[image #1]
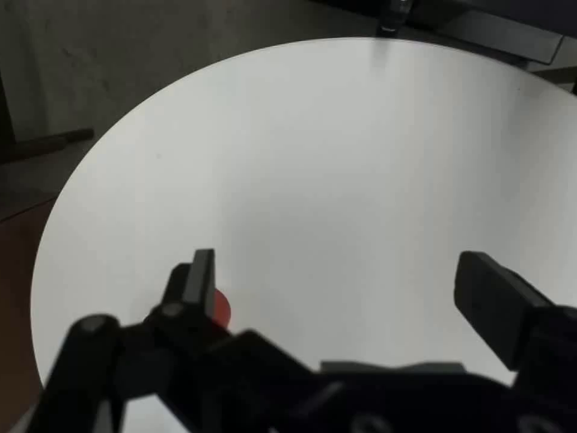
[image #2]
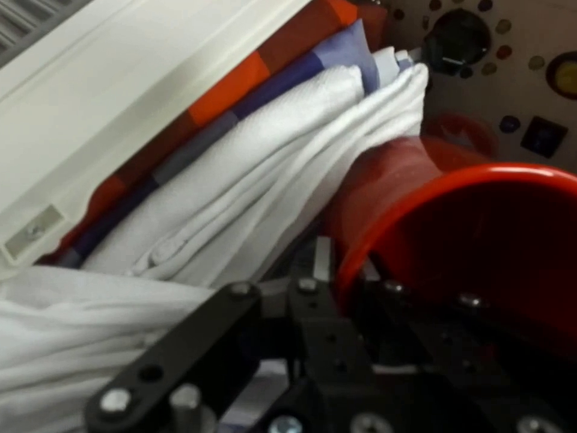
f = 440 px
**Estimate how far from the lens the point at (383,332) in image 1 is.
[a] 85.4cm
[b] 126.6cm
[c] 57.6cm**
c

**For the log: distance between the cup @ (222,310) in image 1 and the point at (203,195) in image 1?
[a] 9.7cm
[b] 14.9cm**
b

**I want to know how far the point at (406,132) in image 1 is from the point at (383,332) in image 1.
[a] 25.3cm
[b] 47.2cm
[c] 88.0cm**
a

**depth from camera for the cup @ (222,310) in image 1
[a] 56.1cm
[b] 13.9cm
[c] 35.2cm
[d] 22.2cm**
a

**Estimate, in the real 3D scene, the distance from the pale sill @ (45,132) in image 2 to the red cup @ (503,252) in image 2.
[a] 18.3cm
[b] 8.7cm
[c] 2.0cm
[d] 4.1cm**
a

